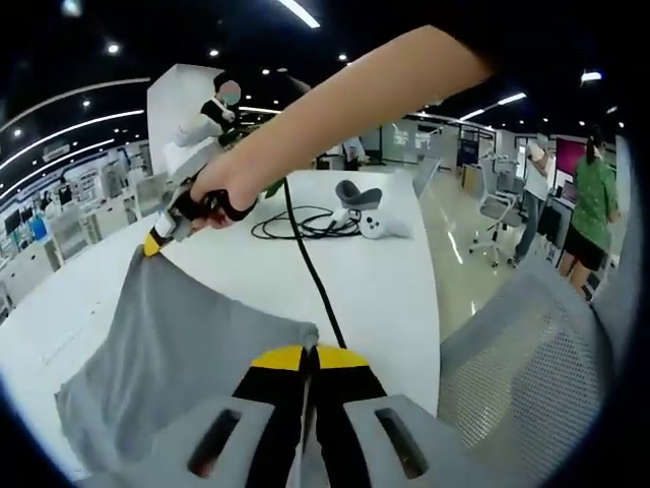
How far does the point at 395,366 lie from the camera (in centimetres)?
21.9

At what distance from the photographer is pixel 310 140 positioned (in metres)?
0.165

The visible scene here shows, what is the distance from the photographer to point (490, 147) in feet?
14.407

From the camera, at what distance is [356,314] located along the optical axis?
0.999ft

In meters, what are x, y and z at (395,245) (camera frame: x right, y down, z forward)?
(0.186, -0.003, 0.497)

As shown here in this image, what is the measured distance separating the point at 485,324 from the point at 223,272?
45.3 cm

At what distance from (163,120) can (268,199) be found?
10.349 feet

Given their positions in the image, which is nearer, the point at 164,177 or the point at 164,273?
the point at 164,273

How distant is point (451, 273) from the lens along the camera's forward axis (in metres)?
1.785

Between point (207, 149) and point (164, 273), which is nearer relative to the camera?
point (207, 149)

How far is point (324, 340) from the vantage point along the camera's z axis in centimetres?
26.5

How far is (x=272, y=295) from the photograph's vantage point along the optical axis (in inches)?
13.67

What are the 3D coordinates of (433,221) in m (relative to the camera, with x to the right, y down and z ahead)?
(1.743, -0.391, 2.929)

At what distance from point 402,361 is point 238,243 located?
17.85 inches

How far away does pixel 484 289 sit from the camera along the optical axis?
1518 mm

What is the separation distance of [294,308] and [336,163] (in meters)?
3.062

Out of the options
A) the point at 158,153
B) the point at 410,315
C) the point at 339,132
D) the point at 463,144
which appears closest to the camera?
the point at 339,132
